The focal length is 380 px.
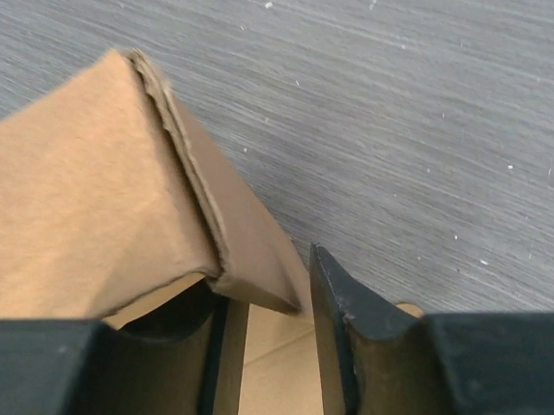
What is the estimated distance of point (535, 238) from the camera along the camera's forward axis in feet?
0.739

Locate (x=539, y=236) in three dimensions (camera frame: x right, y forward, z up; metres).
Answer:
(0.159, 0.225, -0.018)

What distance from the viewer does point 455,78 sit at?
0.845 feet

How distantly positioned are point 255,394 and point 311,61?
232mm

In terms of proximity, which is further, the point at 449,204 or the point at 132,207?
the point at 449,204

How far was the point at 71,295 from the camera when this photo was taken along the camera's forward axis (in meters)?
0.081

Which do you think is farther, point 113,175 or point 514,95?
point 514,95

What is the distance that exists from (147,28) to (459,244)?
29.4 cm

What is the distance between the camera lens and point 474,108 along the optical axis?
250mm

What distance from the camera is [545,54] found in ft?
0.820

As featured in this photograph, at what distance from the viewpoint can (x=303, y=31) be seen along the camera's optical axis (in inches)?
11.36

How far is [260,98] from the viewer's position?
28.2 cm

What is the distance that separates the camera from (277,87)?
0.281 m

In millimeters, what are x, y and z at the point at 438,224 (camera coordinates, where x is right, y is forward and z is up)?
(102, 238, -11)

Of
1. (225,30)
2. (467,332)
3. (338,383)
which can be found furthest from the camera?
(225,30)

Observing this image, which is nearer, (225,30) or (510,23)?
(510,23)

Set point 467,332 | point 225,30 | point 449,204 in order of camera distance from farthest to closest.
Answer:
point 225,30 → point 449,204 → point 467,332

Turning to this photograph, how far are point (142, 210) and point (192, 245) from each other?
0.013 m

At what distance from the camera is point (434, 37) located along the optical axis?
10.54 inches

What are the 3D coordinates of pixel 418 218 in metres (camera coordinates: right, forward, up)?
(0.090, 0.241, -0.007)

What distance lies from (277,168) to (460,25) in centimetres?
16.7

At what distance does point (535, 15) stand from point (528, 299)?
19.4 centimetres

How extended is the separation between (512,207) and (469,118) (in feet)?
0.214
